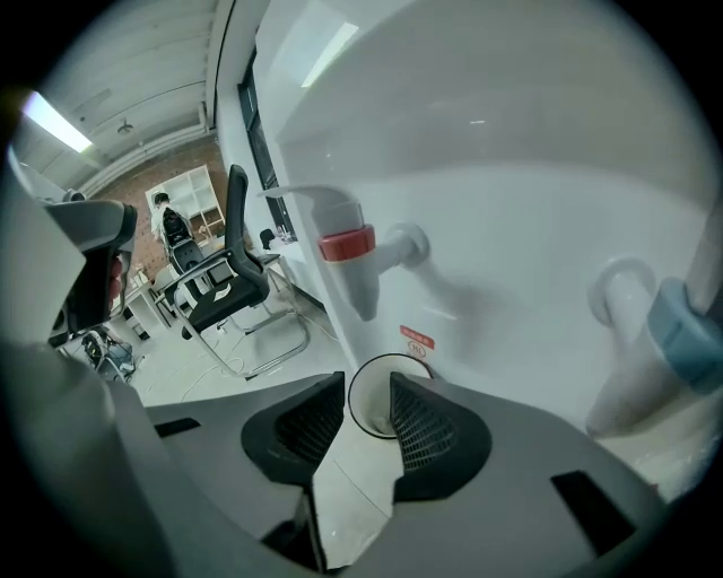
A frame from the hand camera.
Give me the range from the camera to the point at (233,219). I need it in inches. 23.4 inches
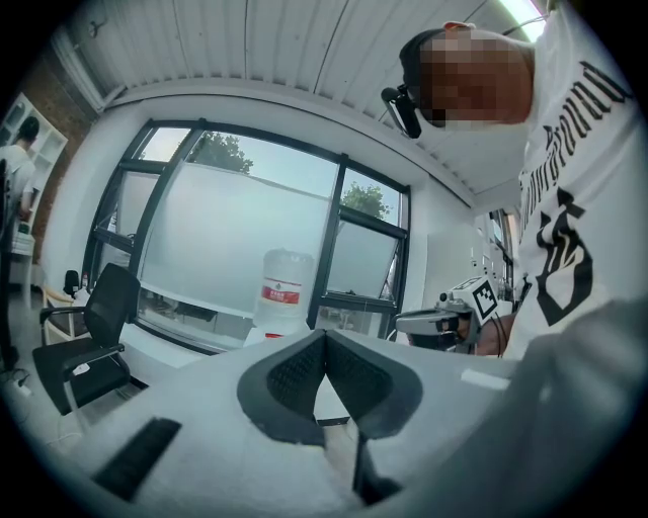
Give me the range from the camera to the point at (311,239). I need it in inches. 54.5 inches
